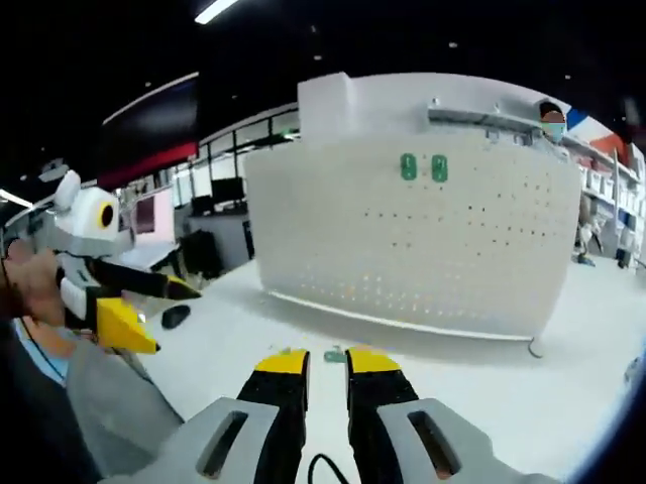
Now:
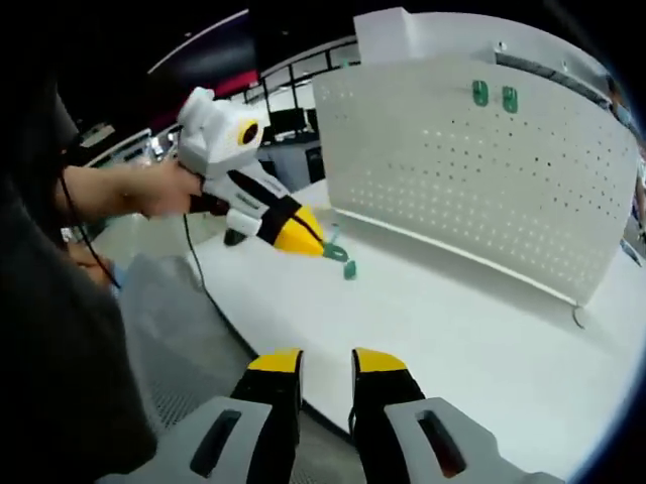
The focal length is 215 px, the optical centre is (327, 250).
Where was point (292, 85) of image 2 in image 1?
[234, 152]
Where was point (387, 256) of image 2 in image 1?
[323, 339]
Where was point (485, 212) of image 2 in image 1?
[419, 282]
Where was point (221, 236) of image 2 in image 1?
[158, 317]
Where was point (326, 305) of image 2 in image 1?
hidden
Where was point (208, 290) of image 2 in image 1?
[151, 377]
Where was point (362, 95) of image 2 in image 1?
[293, 175]
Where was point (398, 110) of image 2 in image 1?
[327, 190]
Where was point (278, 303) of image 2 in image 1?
[219, 392]
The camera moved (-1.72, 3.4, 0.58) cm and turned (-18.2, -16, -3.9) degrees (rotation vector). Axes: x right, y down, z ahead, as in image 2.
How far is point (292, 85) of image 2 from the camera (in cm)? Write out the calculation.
In image 1: (234, 152)
Lens distortion: too large to triangulate
Depth by eye: about 352.2 cm
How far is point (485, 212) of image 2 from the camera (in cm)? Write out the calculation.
In image 1: (419, 282)
Lens distortion: too large to triangulate
Depth by eye: about 30.5 cm
